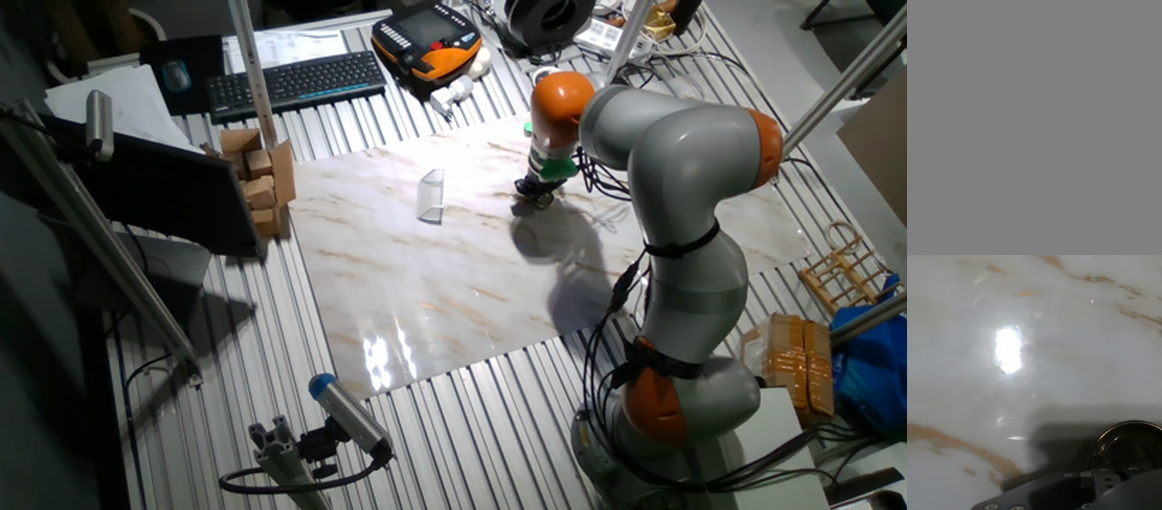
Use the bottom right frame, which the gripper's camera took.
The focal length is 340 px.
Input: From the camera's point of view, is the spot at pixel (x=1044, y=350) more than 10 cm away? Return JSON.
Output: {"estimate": true}
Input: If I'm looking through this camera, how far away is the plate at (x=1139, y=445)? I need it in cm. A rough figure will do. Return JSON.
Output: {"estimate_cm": 21}
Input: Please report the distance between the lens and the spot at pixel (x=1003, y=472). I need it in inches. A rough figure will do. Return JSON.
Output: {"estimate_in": 8}
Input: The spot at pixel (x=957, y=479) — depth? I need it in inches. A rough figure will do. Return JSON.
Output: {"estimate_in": 8}
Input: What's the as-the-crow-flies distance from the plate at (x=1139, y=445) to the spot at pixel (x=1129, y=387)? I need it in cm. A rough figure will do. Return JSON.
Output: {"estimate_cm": 4}
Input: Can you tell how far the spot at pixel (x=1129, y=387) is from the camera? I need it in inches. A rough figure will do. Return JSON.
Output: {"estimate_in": 9}
